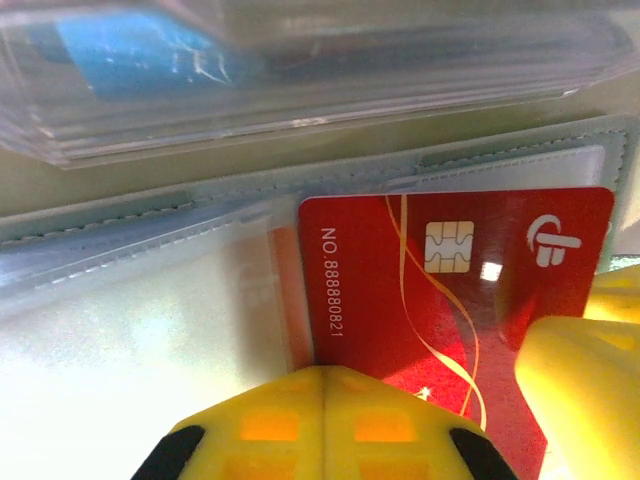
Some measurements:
How much distance separates the camera from the spot at pixel (x=293, y=352)? A rough figure will do. 3 in.
Would you say the holder located at (x=150, y=290) sits under 1 in away from the camera? Reply YES or NO. NO.
What distance separates the red credit card located at (x=440, y=290) from the camera? A rough figure will do. 3 in.
Say the depth of the spot at pixel (x=120, y=294). A rough figure will do. 3 in.
